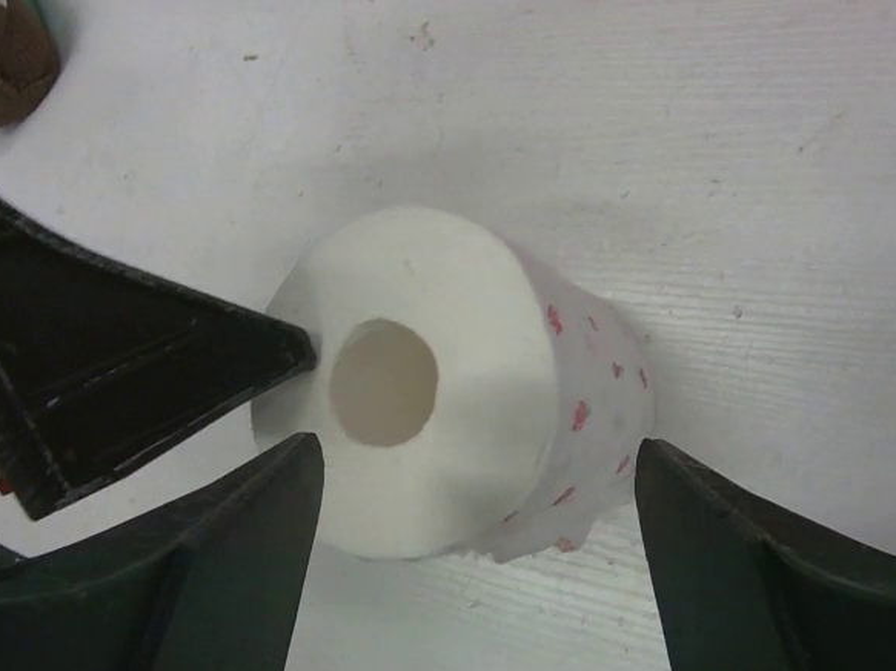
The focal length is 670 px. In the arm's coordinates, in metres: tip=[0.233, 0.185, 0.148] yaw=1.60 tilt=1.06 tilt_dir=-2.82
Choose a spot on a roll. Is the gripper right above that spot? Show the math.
Roll: pixel (474, 453)
Spot straight below the gripper: (530, 448)
Error right in the image: about -0.017 m
Error up in the image: about -0.002 m
Image right, in the arm's axes = (cos(yaw), sin(yaw)) = (cos(1.60), sin(1.60)) = (-0.029, 1.000)
Image up, in the arm's axes = (-sin(yaw), cos(yaw)) = (-1.000, -0.029)
Move = error right * image right + error up * image up = -0.017 * (-0.029, 1.000) + (-0.002) * (-1.000, -0.029) = (0.002, -0.017) m
Goal = tip + move = (0.233, 0.185) + (0.002, -0.017) = (0.235, 0.168) m
Length of the move = sqrt(0.002^2 + (-0.017)^2) = 0.017 m
Lined up (within 0.02 m)? 0.017 < 0.02, so yes
